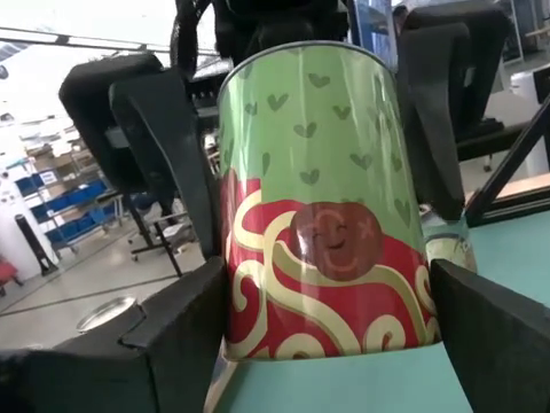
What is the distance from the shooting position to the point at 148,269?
3.900m

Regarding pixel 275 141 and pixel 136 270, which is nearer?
pixel 275 141

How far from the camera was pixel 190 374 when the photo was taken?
7.7 centimetres

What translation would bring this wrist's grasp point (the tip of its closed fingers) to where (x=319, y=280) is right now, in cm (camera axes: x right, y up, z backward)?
(-0.6, 0.3, 2.3)

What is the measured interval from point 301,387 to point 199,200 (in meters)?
0.345

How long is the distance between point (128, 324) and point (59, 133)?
599.9 centimetres

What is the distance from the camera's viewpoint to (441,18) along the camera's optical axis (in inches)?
5.49

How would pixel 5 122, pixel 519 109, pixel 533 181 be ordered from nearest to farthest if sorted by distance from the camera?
pixel 533 181 < pixel 519 109 < pixel 5 122

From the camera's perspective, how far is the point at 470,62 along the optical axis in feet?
0.496

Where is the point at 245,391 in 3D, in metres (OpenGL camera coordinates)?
(-0.033, -0.210, -0.420)

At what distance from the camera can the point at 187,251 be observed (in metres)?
3.907

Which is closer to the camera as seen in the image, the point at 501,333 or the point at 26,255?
the point at 501,333

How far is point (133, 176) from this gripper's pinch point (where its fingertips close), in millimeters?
115

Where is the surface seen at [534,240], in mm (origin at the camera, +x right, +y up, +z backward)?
(348, -45, -473)

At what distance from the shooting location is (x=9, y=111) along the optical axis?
191.48 inches

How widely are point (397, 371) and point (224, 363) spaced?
0.186 m

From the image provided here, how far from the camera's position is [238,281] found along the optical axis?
0.310ft

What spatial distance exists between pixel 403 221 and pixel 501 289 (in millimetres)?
27

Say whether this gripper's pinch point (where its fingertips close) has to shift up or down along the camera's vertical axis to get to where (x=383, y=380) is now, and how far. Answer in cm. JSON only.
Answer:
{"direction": "down", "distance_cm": 15.2}

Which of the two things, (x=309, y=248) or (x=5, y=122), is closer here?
(x=309, y=248)

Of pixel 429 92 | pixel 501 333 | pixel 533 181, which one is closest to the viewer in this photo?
pixel 501 333

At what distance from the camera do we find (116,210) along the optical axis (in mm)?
5628

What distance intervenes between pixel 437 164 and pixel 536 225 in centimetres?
50.5

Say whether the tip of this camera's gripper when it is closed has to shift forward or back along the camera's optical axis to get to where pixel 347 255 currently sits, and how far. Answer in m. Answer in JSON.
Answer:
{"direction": "back", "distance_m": 0.022}

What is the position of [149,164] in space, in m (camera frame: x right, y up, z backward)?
(-0.054, 0.018, -0.163)

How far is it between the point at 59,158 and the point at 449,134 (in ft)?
19.550

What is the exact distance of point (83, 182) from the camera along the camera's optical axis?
541.1 centimetres
